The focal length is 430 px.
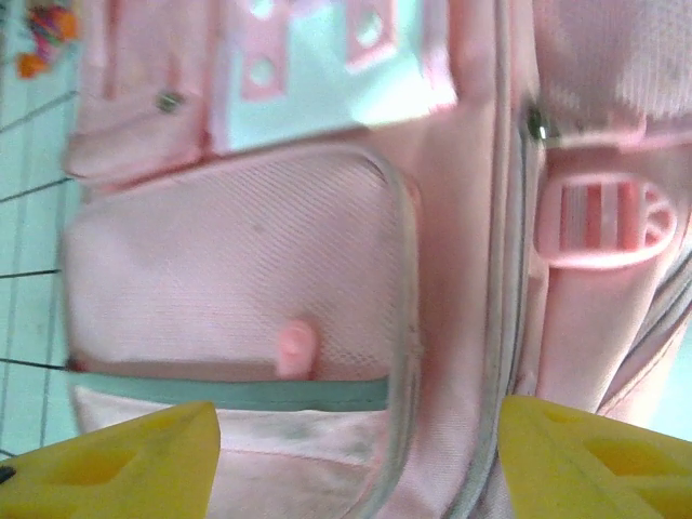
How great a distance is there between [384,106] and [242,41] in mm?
95

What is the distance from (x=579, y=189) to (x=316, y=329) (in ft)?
0.34

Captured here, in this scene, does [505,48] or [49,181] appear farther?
[49,181]

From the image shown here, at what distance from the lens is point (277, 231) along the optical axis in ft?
0.55

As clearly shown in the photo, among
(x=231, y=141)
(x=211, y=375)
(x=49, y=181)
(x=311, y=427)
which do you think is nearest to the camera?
(x=311, y=427)

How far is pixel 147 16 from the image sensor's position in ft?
0.86

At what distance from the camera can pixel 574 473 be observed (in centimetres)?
6.2

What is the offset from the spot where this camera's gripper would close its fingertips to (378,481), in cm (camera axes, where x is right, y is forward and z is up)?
(0.8, 3.5, -3.1)

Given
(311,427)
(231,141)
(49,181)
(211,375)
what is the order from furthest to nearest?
(49,181) → (231,141) → (211,375) → (311,427)

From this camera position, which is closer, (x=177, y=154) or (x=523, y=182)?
(x=523, y=182)

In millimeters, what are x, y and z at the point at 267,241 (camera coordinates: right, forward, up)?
(-31, 168, 9)

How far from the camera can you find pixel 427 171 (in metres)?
0.16

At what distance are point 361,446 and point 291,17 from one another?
0.18 metres

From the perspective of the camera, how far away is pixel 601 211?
145 millimetres

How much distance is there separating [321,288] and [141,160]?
15.7cm

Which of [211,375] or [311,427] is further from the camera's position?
[211,375]

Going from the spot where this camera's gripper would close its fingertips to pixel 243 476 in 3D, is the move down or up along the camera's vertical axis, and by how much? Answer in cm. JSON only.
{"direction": "down", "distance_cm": 4.1}

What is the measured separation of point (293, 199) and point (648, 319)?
0.434 ft

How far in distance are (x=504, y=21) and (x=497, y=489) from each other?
16.5 centimetres

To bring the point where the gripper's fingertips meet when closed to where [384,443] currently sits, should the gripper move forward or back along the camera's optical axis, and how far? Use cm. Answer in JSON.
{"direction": "forward", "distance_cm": 3.4}

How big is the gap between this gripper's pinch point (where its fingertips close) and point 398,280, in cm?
5.6

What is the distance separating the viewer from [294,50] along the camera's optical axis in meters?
0.19

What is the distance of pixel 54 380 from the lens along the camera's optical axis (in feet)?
1.42

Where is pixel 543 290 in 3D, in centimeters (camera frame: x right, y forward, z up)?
(7.0, 15.1, -0.9)

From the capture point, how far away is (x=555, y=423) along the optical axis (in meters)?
0.08

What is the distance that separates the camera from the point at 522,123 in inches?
6.00

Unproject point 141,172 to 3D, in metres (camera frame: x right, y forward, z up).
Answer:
(-0.117, 0.242, 0.052)
